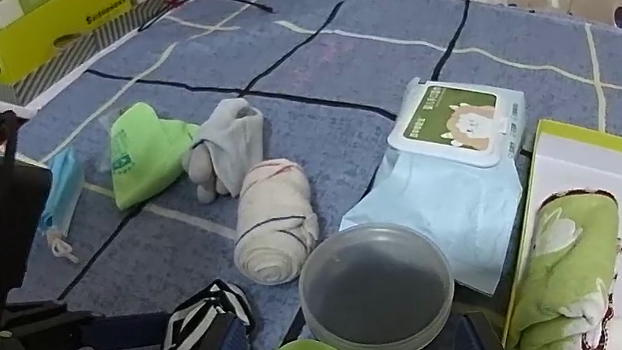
> Tell me how wide the white roll @ [275, 226] is. Use millimeters. Just the number.
48
> Which is at less depth: the white roll @ [275, 226] or the green towel roll @ [563, 294]?
green towel roll
> What is the distance between the camera and the box @ [4, 56]? Use millimeters. Just the number.
501
